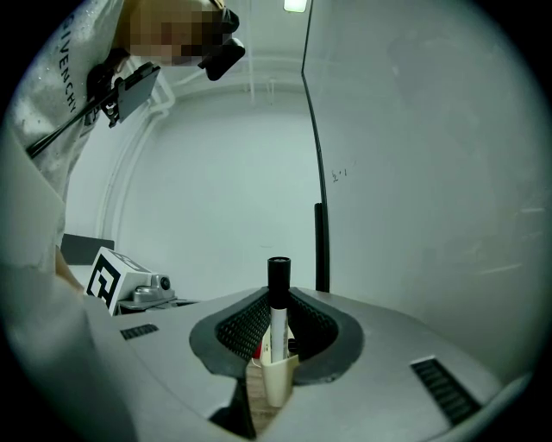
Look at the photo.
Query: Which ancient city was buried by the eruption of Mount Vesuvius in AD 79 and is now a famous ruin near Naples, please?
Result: Pompeii.
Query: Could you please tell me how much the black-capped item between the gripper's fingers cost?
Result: The photo can't tell its price.
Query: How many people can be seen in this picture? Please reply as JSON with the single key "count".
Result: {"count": 1}
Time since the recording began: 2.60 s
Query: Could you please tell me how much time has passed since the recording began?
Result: 2.60 seconds have passed since the recording began.
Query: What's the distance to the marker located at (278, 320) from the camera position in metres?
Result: 0.098 meters
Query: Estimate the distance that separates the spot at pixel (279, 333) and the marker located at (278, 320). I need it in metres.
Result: 0.016 meters
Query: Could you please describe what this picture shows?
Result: A wide-angle view from a gripper shows a black-capped marker standing in a pale holder between its dark fingers, with a person in a light shirt at the left and pale walls behind.
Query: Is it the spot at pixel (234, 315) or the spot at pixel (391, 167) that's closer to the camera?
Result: the spot at pixel (234, 315)
